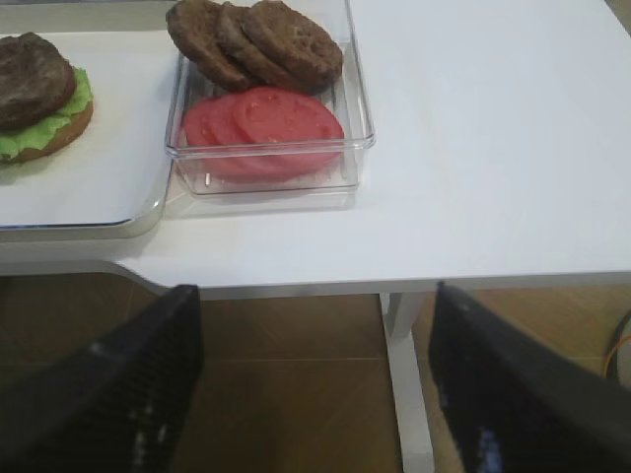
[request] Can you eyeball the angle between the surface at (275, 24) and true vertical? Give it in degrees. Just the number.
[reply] 50
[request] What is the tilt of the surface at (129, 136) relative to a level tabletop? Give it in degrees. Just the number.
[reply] 1
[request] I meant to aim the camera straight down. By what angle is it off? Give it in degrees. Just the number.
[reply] 34
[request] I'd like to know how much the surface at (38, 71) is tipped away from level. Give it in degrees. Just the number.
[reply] 7
